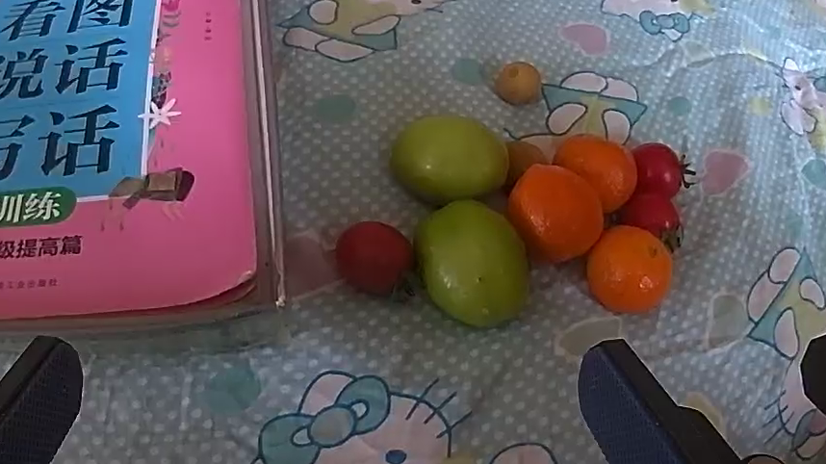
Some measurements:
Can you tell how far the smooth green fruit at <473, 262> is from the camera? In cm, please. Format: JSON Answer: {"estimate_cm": 22.0}
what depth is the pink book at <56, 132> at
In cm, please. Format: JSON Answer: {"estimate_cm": 26.5}
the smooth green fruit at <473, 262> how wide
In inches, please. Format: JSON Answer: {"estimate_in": 1.6}
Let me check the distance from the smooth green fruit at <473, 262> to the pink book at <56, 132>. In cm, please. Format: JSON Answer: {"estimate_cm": 20.0}
